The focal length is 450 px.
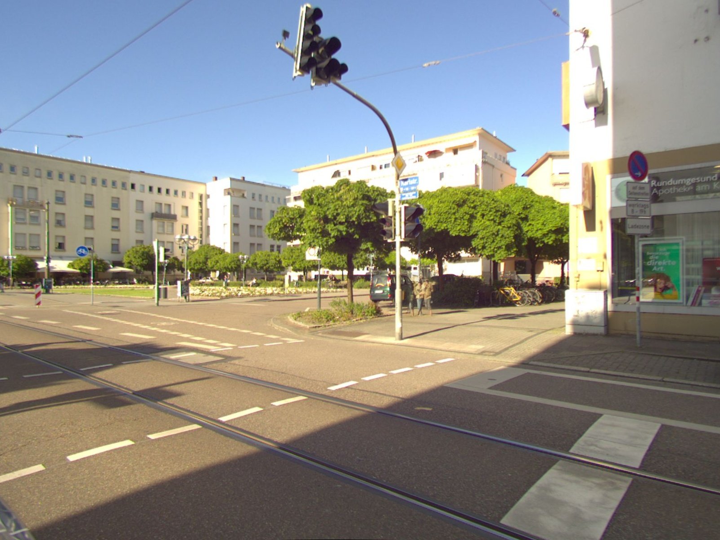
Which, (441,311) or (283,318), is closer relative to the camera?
(283,318)

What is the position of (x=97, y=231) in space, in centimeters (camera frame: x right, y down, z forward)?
(-4089, -586, 6798)

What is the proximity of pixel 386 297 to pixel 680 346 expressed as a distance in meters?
16.9

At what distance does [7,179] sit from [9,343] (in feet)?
213

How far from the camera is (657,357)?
795cm

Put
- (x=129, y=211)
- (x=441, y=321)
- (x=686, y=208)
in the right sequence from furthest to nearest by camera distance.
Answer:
(x=129, y=211) → (x=441, y=321) → (x=686, y=208)

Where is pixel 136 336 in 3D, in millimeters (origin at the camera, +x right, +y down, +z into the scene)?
(-5428, 1580, 10636)

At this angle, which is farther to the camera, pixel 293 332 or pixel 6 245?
pixel 6 245

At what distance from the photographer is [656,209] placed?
9.07 m

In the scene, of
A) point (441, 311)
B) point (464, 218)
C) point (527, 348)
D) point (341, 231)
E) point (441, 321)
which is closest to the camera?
point (527, 348)

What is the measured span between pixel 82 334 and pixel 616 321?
1310cm

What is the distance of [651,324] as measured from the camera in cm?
1000

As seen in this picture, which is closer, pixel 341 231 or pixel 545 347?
pixel 545 347

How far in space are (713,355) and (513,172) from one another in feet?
190

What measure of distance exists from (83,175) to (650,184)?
75.9 meters

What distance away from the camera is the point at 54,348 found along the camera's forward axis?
9120 millimetres

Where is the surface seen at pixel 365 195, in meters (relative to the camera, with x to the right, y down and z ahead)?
(0.17, -2.29, 14.37)

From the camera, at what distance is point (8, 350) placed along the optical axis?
8939mm

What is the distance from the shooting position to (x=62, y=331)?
12.0 meters

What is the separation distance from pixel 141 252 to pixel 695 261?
68.7 metres

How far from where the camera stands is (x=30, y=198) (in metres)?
61.4

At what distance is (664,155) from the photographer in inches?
390

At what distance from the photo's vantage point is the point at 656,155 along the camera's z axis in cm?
958
